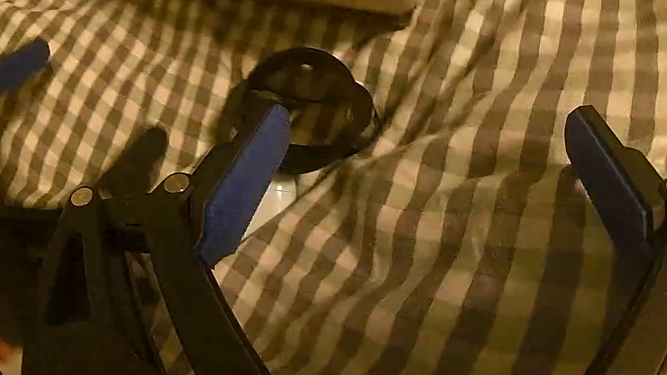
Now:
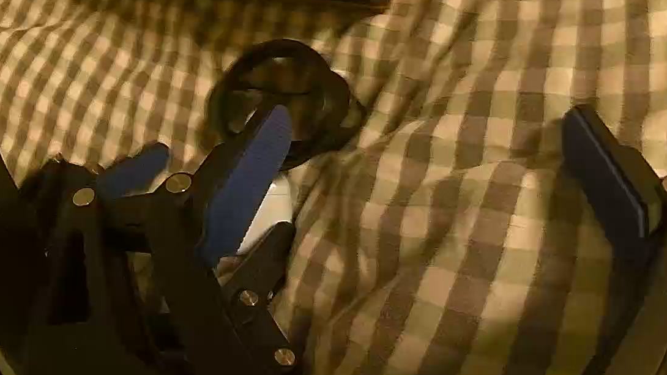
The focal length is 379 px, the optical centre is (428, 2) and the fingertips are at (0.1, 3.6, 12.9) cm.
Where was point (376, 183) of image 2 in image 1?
[392, 187]
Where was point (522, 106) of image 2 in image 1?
[535, 122]
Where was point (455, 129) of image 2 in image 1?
[470, 140]
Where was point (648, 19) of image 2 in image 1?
[656, 56]
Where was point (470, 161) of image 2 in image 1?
[483, 170]
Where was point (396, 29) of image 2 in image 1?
[415, 46]
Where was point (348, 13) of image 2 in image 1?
[368, 26]
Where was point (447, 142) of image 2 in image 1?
[462, 152]
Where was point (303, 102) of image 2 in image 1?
[318, 109]
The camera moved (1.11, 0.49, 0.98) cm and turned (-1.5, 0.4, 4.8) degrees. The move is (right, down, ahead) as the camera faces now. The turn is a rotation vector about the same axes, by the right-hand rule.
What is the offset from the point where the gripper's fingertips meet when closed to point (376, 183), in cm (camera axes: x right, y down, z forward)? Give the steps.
In image 1: (392, 187)
Lens distortion: too large to triangulate
Depth: about 12.5 cm
Right of the camera: about -1.9 cm
Down from the camera: about 6.6 cm
Offset = (right, down, depth) - fingertips = (-1.9, 6.6, 12.5) - (0.1, 3.6, 12.9) = (-2.0, 3.0, -0.4) cm
Would closing now pinch that exact spot? no
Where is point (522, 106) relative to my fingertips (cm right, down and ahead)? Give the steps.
In image 1: (535, 122)
Lens distortion: too large to triangulate
Depth: about 12.1 cm
Right of the camera: about 3.2 cm
Down from the camera: about 3.5 cm
Offset = (right, down, depth) - fingertips = (3.2, 3.5, 12.1) - (0.1, 3.6, 12.9) = (3.1, -0.1, -0.8) cm
Would closing now pinch that exact spot? maybe
